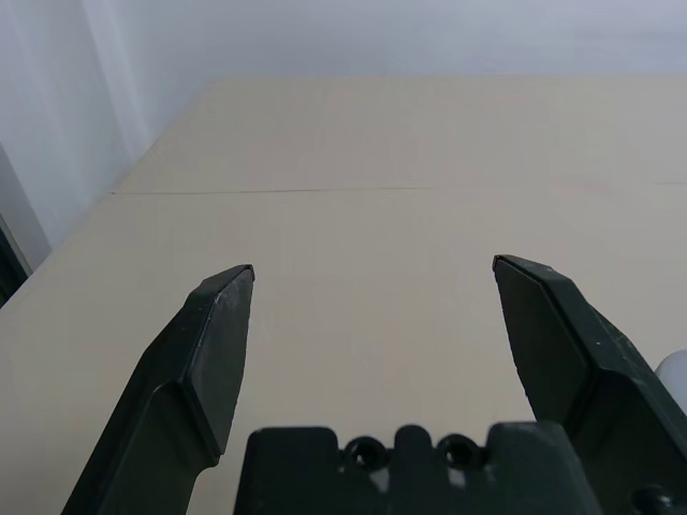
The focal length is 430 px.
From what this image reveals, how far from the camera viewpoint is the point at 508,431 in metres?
0.061

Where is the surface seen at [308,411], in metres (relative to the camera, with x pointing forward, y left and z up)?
(0.228, 0.020, -0.082)

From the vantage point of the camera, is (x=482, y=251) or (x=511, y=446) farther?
(x=482, y=251)

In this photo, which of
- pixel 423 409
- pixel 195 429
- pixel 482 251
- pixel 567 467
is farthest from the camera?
pixel 482 251

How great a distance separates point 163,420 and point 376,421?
0.537ft

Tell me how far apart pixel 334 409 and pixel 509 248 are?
20.2cm

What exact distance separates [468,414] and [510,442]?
7.01 inches

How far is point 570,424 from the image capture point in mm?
85

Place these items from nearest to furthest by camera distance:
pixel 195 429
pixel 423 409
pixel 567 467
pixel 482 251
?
pixel 567 467, pixel 195 429, pixel 423 409, pixel 482 251

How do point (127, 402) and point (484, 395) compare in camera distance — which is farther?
point (484, 395)

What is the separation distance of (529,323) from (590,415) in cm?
2.6

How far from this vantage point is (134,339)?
271 millimetres

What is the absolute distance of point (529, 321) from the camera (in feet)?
0.340

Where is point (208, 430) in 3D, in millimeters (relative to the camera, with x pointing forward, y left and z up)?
(86, 28, -35)

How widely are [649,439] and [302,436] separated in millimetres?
56

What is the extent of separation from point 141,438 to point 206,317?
2.8 cm

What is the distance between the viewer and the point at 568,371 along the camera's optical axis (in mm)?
86

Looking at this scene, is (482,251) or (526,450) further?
(482,251)

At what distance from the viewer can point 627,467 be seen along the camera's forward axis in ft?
0.237

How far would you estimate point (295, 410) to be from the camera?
228mm

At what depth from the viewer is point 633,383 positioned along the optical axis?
7.2 centimetres

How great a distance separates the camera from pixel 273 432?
62 mm

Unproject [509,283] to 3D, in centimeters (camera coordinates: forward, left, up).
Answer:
(11.6, -4.5, -0.7)
